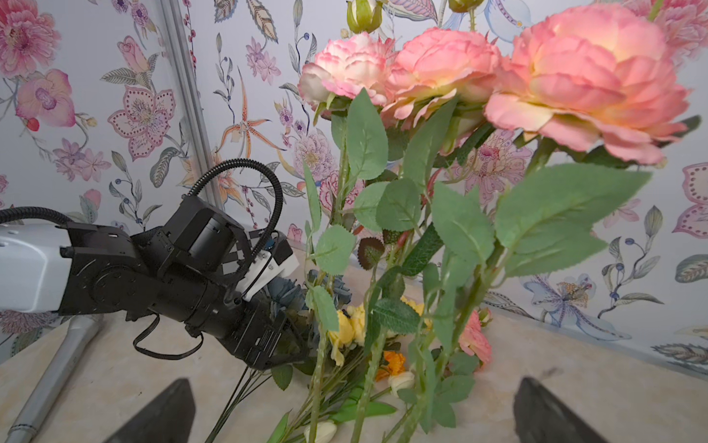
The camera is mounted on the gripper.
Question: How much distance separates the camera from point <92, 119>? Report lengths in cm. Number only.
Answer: 67.0

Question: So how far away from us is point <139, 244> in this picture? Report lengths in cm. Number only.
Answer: 33.8

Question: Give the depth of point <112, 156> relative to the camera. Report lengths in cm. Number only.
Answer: 72.0

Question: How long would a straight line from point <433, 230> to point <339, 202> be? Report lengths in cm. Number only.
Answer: 7.2

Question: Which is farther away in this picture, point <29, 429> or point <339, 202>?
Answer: point <29, 429>

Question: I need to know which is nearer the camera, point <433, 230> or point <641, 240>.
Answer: point <433, 230>

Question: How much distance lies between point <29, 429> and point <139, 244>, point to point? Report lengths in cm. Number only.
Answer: 37.6

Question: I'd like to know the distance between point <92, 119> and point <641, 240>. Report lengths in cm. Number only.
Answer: 104.6

